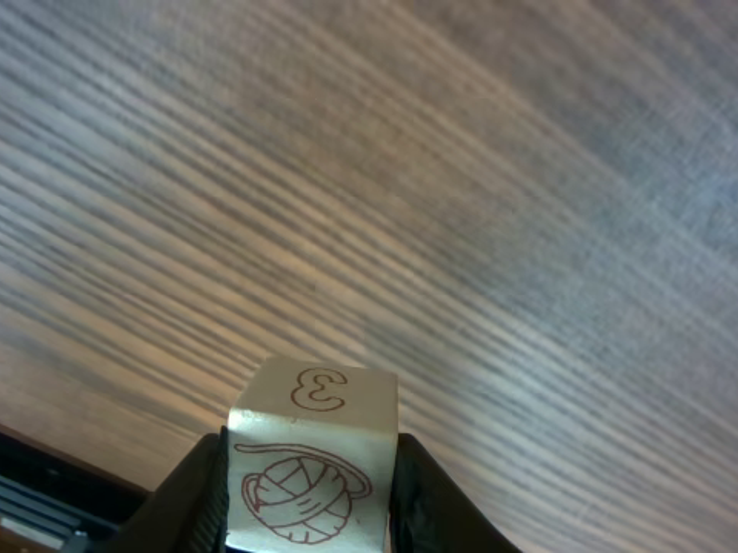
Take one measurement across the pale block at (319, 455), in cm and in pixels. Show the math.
Physical size ≈ 2.8 cm
Edge pixels: (229, 454), (393, 456)
Size in pixels = √((393 − 229)² + (456 − 454)²) = 164 px
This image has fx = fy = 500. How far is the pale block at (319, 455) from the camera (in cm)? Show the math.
Depth = focal length × physical size / size in pixels = 500 × 2.8 / 164 = 8.5 cm
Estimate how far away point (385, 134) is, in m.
0.120
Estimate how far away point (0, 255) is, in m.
0.173
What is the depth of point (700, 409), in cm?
15.7
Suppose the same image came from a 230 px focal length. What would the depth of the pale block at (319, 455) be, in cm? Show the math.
Depth = focal length × physical size / size in pixels = 230 × 2.8 / 164 = 3.9 cm
